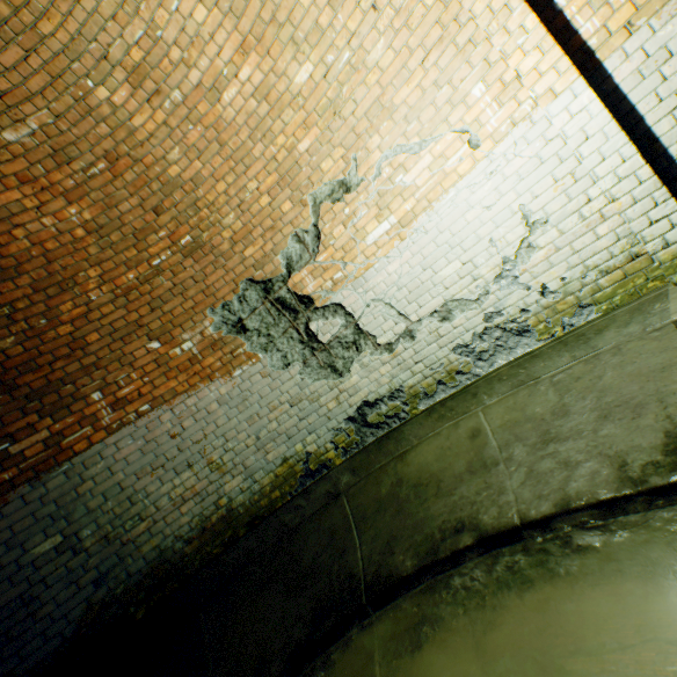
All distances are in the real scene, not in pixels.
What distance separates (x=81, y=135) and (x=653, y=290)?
489 centimetres

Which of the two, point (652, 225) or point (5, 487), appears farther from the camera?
point (5, 487)

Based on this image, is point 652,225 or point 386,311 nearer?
point 652,225

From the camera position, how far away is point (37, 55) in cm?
289

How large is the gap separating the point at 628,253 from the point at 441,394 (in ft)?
6.60

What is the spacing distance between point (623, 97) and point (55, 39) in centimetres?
410

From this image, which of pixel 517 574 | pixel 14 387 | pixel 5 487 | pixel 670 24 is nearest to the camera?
pixel 517 574

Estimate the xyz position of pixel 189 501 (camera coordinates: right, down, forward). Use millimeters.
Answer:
(-1571, 1735, 3953)

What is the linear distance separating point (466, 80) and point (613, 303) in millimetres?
2158

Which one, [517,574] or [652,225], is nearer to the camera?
[517,574]

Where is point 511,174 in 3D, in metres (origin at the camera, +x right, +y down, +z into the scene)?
(1.45, -1.36, 3.07)

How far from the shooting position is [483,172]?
318 centimetres

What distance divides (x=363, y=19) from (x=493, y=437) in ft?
12.0

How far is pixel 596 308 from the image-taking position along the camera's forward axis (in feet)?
9.92

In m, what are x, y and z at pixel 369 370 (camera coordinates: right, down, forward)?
(0.35, 0.36, 4.08)

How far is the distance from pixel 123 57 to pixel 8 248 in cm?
199

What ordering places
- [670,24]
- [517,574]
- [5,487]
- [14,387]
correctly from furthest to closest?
[14,387]
[5,487]
[670,24]
[517,574]

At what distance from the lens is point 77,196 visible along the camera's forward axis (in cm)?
362

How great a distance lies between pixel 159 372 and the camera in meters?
4.16

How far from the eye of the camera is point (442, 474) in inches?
131

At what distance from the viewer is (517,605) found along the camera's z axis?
1.90 m

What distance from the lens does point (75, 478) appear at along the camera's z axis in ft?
12.1

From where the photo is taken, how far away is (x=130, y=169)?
12.0 feet
